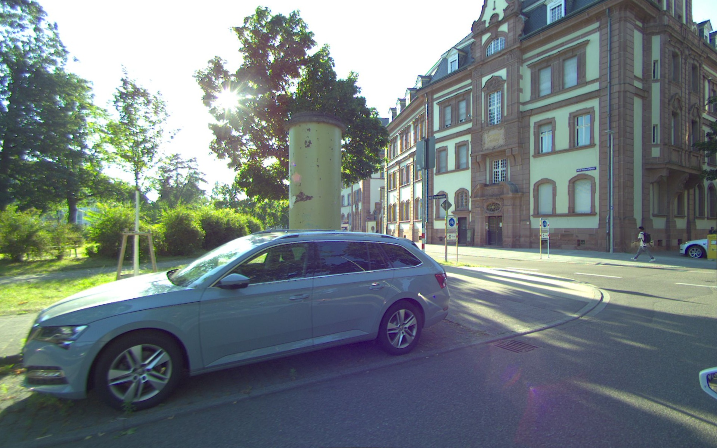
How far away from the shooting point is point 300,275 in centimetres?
402

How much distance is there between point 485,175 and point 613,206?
408 inches

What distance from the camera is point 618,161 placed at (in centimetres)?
2280

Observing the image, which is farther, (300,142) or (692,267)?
(692,267)

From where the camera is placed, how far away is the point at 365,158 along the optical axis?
1857 cm

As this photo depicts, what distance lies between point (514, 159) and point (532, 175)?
6.51 ft

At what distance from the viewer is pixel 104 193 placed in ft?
184

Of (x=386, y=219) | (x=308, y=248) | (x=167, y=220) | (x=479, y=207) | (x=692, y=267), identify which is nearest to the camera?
(x=308, y=248)

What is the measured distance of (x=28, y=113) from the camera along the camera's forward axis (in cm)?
4474

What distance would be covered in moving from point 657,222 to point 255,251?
31.2 m

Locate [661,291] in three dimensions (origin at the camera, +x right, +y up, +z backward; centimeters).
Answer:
(735, -151, -900)

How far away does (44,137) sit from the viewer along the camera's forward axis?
1733 inches

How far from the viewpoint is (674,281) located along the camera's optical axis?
10.5 metres

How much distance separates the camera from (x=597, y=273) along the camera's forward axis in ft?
40.7

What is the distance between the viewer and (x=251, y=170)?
611 inches

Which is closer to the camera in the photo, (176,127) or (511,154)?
(176,127)

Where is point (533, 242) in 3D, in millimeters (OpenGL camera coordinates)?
(12905, -1156, -27552)

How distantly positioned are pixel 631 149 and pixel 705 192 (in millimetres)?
14794

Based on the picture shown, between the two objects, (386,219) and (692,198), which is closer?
(692,198)

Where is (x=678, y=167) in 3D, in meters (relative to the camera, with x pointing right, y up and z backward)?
(21.73, 3.92, -25.18)

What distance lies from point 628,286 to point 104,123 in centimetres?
1410

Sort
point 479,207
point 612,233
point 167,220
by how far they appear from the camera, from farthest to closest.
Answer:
point 479,207
point 612,233
point 167,220

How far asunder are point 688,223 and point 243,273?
36.3m
